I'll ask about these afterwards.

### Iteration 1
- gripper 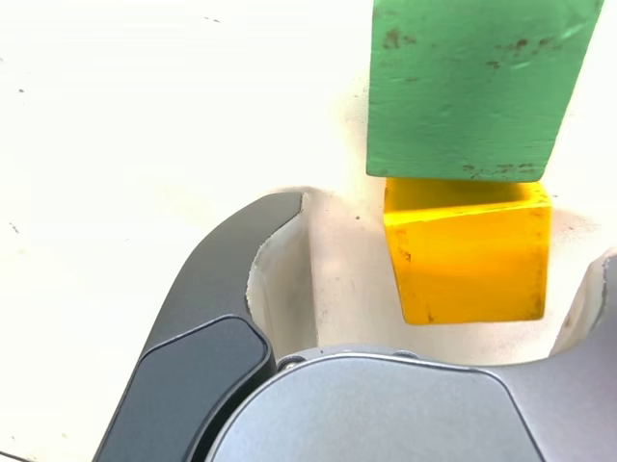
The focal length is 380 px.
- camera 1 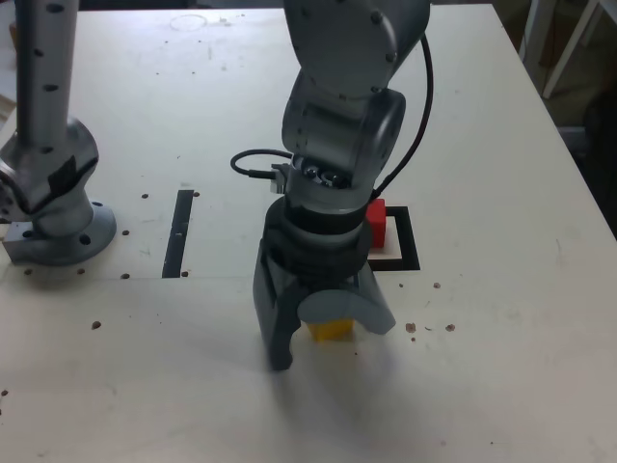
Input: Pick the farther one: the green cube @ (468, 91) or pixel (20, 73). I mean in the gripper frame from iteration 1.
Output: Pixel (20, 73) is further.

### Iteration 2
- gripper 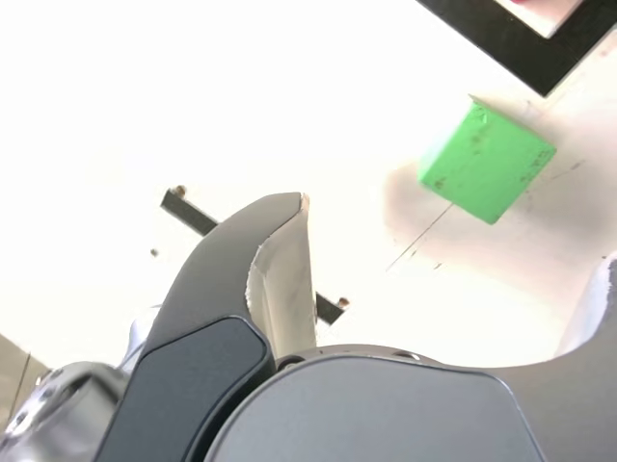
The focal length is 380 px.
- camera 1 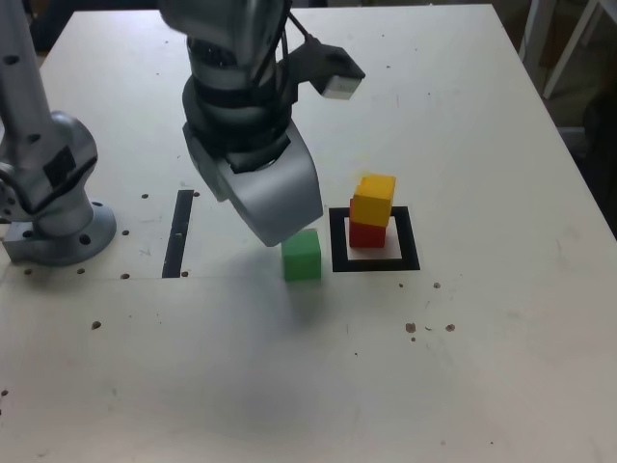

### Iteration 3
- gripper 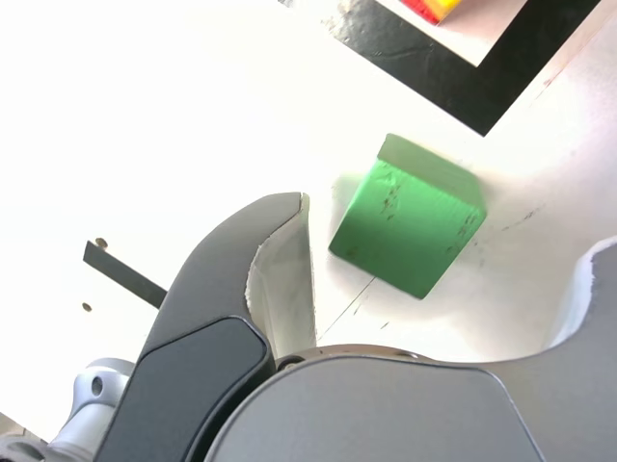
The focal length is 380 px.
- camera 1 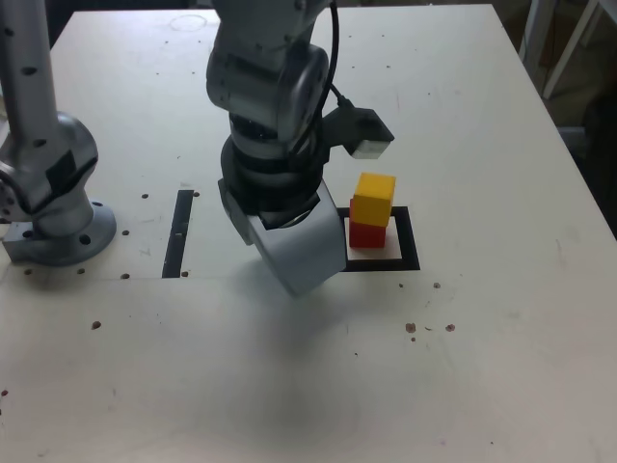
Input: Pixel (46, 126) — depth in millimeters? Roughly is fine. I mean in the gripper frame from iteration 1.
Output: Maybe 152 mm.
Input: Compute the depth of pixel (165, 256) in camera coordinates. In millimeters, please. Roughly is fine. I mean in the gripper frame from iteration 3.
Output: It's about 220 mm away.
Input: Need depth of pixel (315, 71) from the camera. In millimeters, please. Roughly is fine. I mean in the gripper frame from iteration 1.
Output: Estimated at 119 mm.
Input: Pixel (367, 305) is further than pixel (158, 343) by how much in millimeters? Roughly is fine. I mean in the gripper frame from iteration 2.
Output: My estimate is 184 mm.
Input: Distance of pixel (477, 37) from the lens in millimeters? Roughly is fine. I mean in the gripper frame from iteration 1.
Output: 72 mm from the camera.
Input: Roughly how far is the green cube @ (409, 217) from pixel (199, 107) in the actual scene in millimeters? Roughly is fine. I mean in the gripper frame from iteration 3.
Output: It comes to 109 mm.
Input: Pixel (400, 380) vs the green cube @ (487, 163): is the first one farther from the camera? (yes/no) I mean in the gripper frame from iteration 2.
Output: No
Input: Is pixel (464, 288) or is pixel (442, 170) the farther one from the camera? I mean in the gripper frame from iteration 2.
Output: Pixel (464, 288) is the more distant one.
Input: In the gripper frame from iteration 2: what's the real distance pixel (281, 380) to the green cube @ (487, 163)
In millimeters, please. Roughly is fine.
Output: They're about 137 mm apart.
